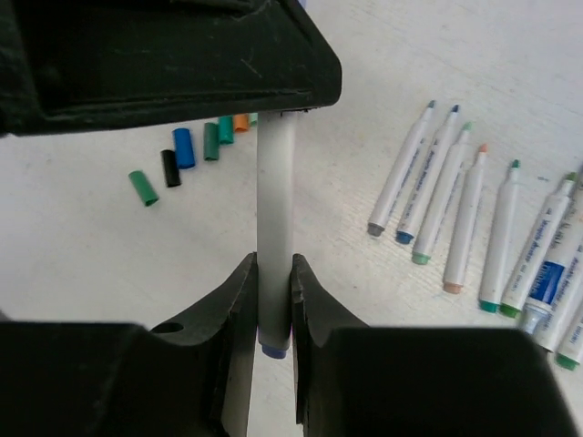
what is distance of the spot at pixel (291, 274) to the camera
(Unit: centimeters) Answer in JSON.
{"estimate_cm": 12.3}
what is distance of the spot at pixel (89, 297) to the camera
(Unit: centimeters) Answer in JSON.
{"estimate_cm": 30.6}
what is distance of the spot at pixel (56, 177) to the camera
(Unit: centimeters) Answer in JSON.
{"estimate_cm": 32.1}
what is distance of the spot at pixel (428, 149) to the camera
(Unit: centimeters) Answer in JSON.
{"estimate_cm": 26.9}
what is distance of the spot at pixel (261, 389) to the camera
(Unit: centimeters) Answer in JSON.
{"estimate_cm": 27.7}
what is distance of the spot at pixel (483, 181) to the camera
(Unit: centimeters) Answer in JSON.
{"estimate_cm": 26.6}
